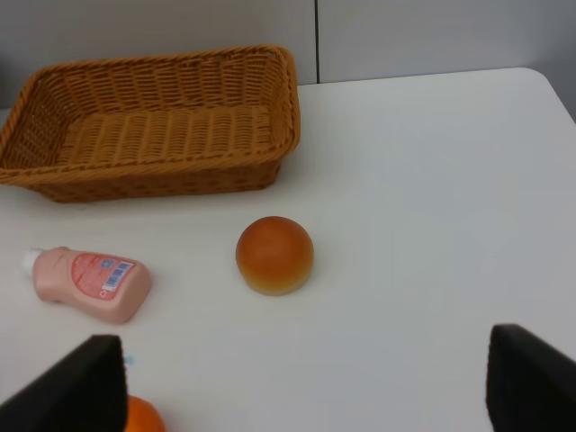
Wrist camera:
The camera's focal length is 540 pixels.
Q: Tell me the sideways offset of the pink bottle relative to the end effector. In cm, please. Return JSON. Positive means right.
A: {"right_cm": -14.7}
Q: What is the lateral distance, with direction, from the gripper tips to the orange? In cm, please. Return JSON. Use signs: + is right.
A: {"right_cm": -9.0}
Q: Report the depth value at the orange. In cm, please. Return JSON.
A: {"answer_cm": 32.9}
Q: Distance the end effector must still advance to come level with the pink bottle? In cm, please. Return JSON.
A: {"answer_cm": 27.6}
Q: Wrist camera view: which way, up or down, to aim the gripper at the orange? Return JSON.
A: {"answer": "down"}
